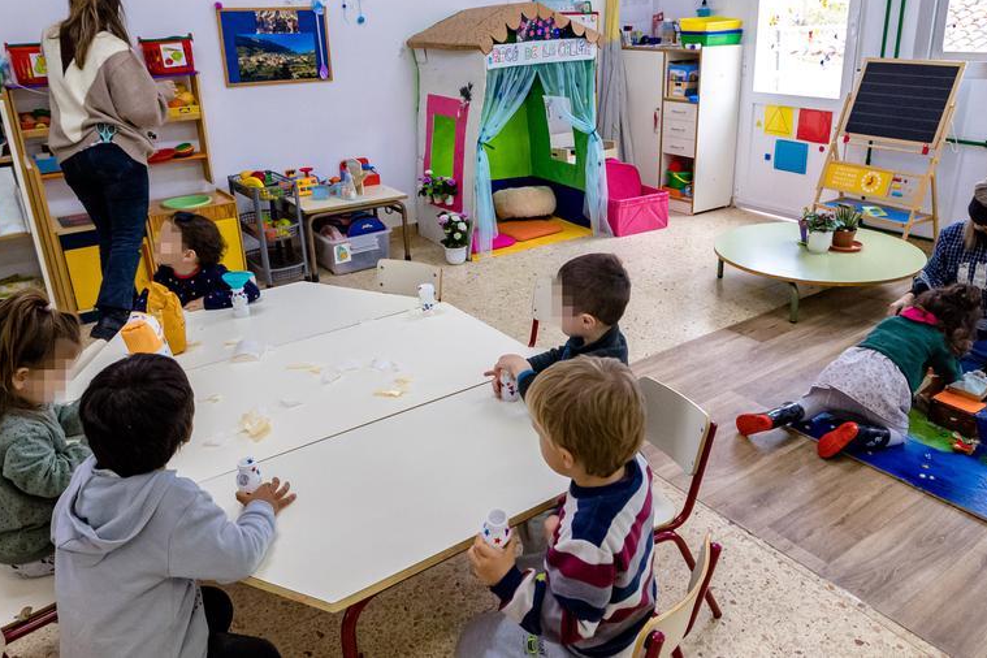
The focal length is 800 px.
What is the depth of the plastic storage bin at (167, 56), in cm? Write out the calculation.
Edges: (142, 56), (194, 56)
Real size ≈ 30.1 cm
Apparent size = 194 - 142 = 52 px
Depth = focal length · real size / apparent size = 800 · 30.1 / 52 = 463.1 cm
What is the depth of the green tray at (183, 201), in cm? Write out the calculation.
Edges: (160, 205), (212, 200)
Real size ≈ 31.8 cm
Apparent size = √((212 - 160)² + (205 - 200)²) = 52 px
Depth = focal length · real size / apparent size = 800 · 31.8 / 52 = 489.2 cm
